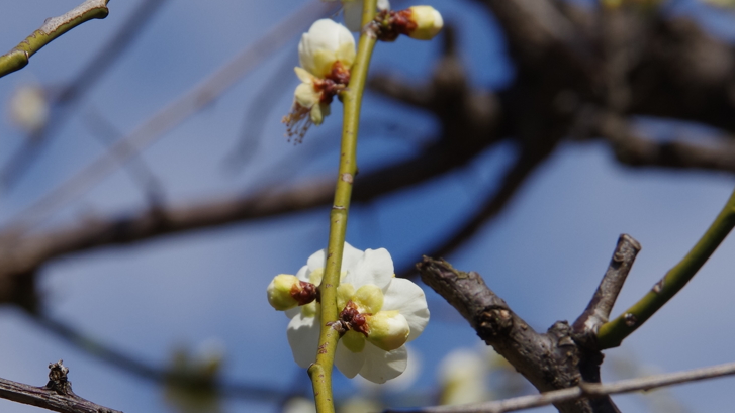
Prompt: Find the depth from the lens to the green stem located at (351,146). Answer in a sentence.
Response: The distance between the lens and the green stem located at (351,146) is 9.3 inches.

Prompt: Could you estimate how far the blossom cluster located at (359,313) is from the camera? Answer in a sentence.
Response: The range from the camera to the blossom cluster located at (359,313) is 9.1 inches.

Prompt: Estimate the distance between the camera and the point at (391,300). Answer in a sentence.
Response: From where the picture was taken, the point at (391,300) is about 9.2 inches away.

